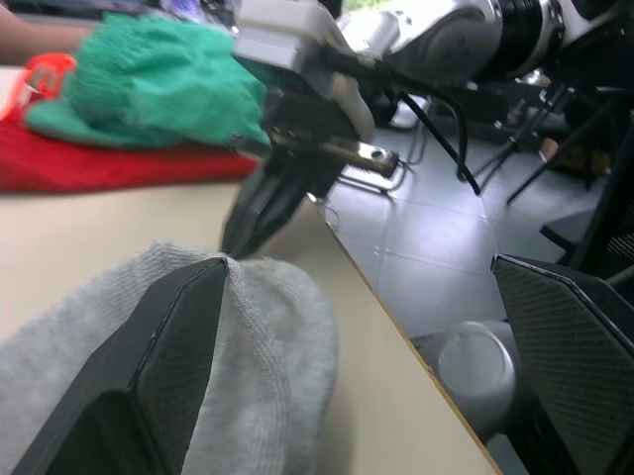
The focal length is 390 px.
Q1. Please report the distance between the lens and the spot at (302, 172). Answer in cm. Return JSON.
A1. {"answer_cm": 22.7}

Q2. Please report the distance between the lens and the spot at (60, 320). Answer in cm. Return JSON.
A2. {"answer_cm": 11.8}

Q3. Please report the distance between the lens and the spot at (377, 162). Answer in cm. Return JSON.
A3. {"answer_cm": 20.8}

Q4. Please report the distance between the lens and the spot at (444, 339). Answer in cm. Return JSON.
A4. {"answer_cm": 37.8}

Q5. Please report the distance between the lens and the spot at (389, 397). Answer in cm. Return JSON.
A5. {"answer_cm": 16.9}

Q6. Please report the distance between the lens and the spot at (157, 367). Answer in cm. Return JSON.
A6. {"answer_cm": 6.0}

